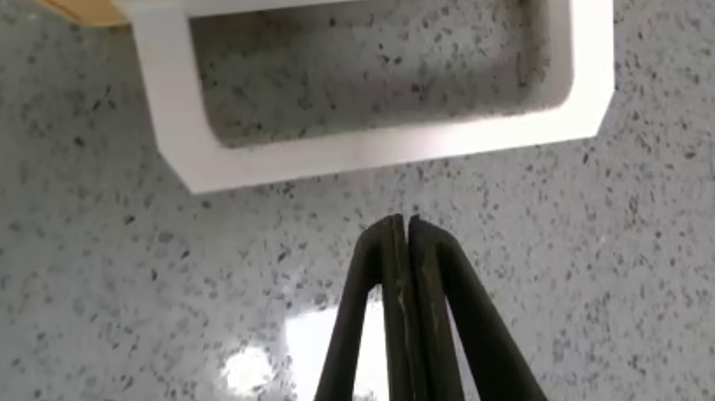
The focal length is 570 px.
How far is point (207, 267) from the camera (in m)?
0.216
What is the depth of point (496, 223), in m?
0.233
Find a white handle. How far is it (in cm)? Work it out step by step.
Pixel: (214, 167)
Edge pixels: (148, 92), (612, 46)
Span in the image = √((612 - 148)² + (92 - 46)²) = 466 px
True span ≈ 14.4 cm
Depth = focal length · true span / span in the image = 570 · 14.4 / 466 = 17.6 cm
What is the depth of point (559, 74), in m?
0.188
